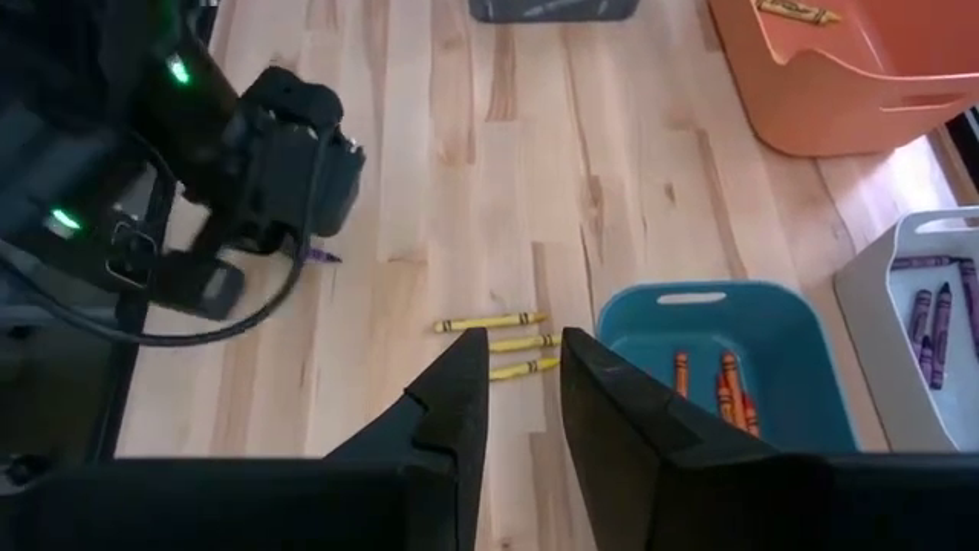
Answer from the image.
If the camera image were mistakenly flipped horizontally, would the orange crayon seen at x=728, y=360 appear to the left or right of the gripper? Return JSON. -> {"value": "left"}
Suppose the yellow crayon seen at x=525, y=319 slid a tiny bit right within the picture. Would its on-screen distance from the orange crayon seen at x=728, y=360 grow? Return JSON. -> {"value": "no"}
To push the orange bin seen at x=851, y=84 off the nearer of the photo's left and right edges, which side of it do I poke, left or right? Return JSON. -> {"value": "left"}
